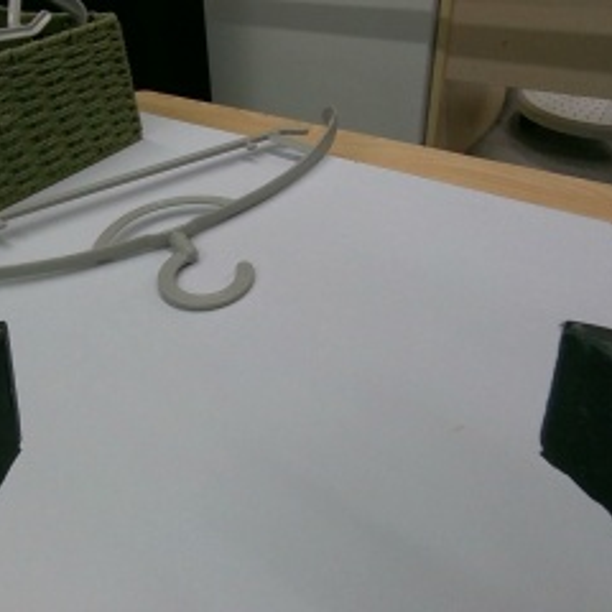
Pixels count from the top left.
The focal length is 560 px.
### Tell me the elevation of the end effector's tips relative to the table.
approx. 14.3cm

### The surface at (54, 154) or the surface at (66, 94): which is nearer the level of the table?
the surface at (54, 154)

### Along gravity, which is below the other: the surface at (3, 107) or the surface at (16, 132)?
the surface at (16, 132)

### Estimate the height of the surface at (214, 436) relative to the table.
approx. 0.0cm

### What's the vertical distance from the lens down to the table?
approx. 22.0cm

